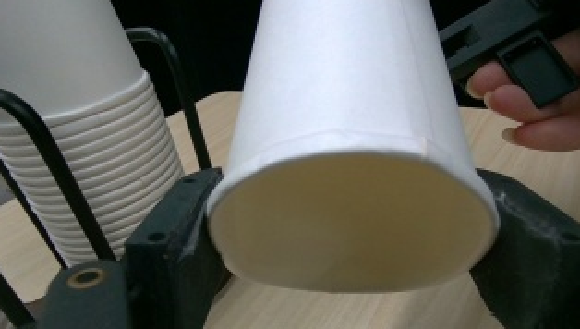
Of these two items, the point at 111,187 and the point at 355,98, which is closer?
the point at 355,98

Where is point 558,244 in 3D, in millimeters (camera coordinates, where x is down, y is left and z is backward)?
(13, -43, -62)

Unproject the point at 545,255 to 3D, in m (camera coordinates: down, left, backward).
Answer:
(0.015, -0.043, -0.064)

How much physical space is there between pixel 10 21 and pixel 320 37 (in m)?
0.134

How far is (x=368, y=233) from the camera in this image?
7.8cm

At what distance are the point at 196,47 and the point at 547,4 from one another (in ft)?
3.734

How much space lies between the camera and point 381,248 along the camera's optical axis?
81 mm

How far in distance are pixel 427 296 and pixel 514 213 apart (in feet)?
0.422

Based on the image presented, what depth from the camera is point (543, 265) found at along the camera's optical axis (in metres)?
0.065

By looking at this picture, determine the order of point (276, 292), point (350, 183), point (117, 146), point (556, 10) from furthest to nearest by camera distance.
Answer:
point (276, 292)
point (117, 146)
point (556, 10)
point (350, 183)

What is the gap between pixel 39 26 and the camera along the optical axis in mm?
156

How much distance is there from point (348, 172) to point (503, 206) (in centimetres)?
3.5

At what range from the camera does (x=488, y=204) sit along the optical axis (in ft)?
0.226

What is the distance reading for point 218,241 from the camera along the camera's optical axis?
0.272ft

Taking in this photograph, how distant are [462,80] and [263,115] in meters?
0.124

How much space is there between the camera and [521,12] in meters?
0.152

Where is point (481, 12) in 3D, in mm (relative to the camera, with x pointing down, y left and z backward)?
(-63, -79, -161)

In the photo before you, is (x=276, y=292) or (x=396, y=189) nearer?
(x=396, y=189)

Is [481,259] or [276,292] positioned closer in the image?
[481,259]

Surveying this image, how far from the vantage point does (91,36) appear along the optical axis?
0.168 metres

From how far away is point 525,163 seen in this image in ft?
0.877

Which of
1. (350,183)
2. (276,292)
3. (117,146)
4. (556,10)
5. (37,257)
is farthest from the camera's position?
(37,257)

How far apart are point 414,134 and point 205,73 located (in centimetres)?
121.0
